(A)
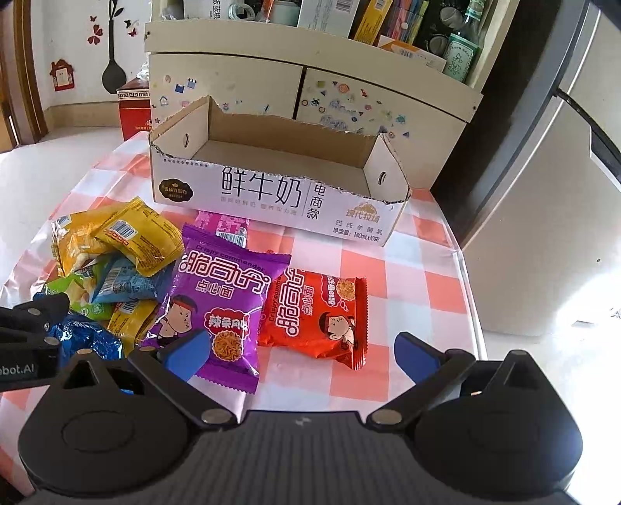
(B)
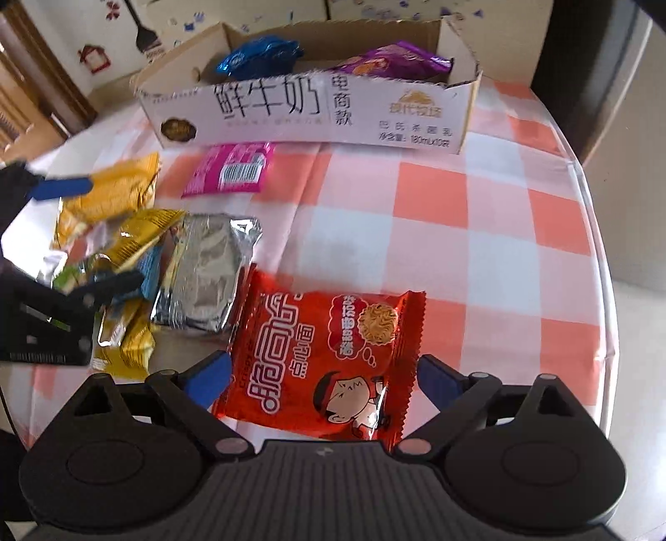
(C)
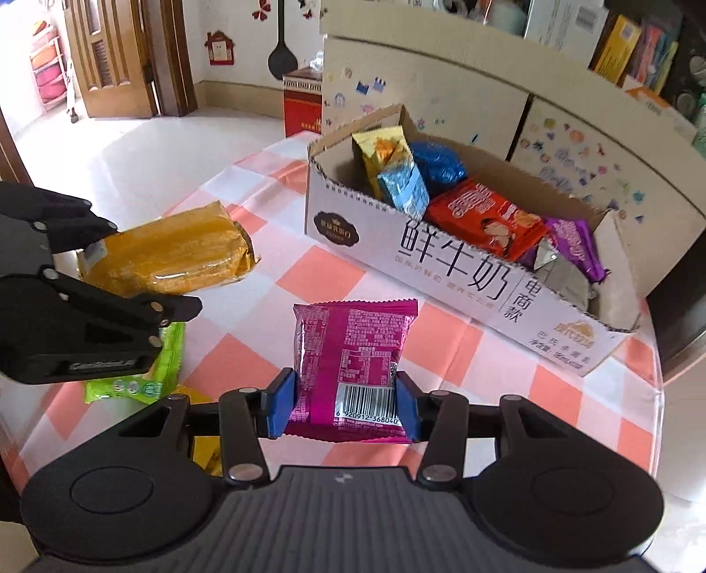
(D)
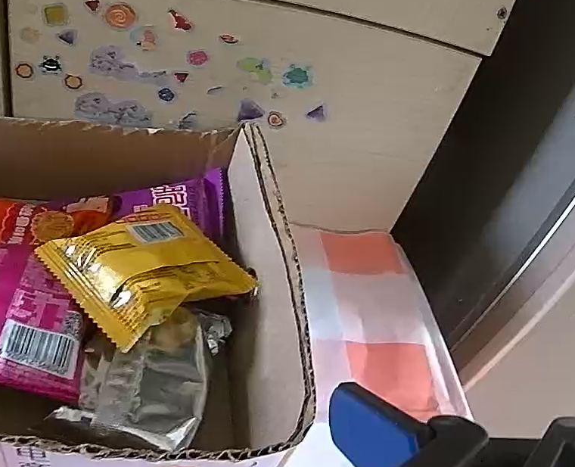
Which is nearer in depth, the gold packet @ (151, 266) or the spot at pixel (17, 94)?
gold packet @ (151, 266)
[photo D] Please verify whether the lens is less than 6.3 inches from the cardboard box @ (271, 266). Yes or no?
No
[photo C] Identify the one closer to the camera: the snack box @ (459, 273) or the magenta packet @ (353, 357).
magenta packet
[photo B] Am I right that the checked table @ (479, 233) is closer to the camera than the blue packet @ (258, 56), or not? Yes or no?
Yes
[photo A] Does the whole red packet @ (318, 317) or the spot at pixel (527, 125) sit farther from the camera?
spot at pixel (527, 125)
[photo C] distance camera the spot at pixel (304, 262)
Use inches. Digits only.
11.0
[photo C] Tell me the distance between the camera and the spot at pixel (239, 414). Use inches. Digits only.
3.2
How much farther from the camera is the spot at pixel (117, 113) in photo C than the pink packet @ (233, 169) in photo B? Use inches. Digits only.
35.7
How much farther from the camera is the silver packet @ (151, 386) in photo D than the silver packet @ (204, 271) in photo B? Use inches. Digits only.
1.6
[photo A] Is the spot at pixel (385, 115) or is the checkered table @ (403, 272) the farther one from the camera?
spot at pixel (385, 115)
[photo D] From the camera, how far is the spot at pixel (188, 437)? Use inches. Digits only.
8.5
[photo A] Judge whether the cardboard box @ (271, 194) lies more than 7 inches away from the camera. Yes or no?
Yes
